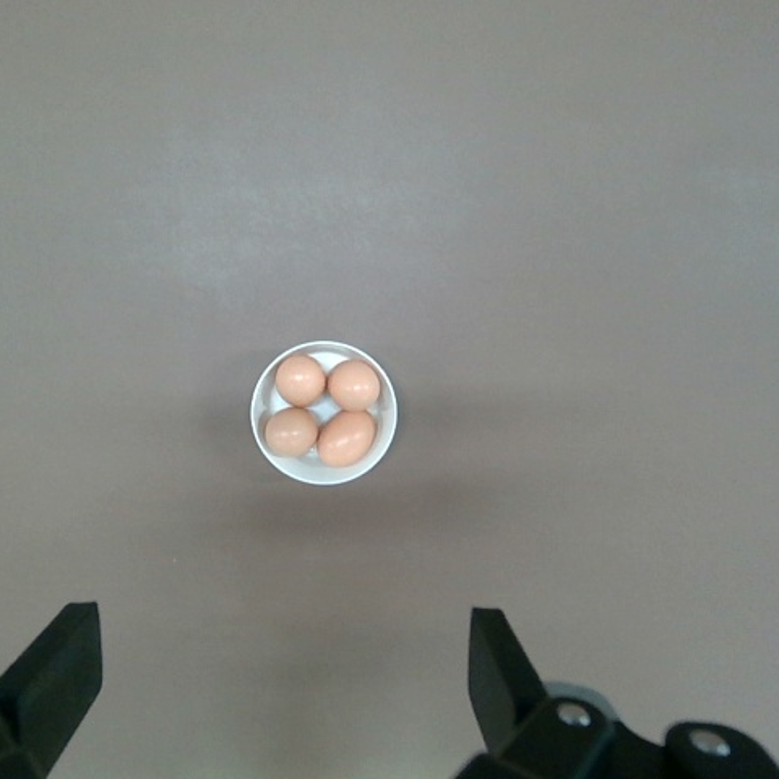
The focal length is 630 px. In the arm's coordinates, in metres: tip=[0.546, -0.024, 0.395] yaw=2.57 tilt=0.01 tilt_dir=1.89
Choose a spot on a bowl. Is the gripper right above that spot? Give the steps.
Bowl: pixel (304, 469)
Spot straight below the gripper: (310, 409)
Gap right in the picture ≈ -0.006 m
Gap up in the picture ≈ -0.051 m
Picture right, in the arm's axes = (cos(yaw), sin(yaw)) = (cos(2.57), sin(2.57)) = (-0.841, 0.541)
Picture up, in the arm's axes = (-sin(yaw), cos(yaw)) = (-0.541, -0.841)
Move = gap right × picture right + gap up × picture up = -0.006 × (-0.841, 0.541) + (-0.051) × (-0.541, -0.841) = (0.033, 0.040) m
Target = tip + move = (0.546, -0.024) + (0.033, 0.040) = (0.579, 0.016) m
Distance to move = √(0.033² + 0.040²) = 0.052 m
Lined up (within 0.02 m)? 0.052 ≥ 0.02, so no
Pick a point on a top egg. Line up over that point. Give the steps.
Top egg: pixel (301, 374)
Spot straight below the gripper: (310, 409)
Gap right in the picture ≈ -0.007 m
Gap up in the picture ≈ 0.031 m
Picture right, in the arm's axes = (cos(yaw), sin(yaw)) = (cos(2.57), sin(2.57)) = (-0.841, 0.541)
Picture up, in the arm's axes = (-sin(yaw), cos(yaw)) = (-0.541, -0.841)
Move = gap right × picture right + gap up × picture up = -0.007 × (-0.841, 0.541) + 0.031 × (-0.541, -0.841) = (-0.011, -0.030) m
Target = tip + move = (0.546, -0.024) + (-0.011, -0.030) = (0.535, -0.054) m
Distance to move = √((-0.011)² + (-0.030)²) = 0.032 m
Already lined up (within 0.02 m)? 0.032 ≥ 0.02, so no
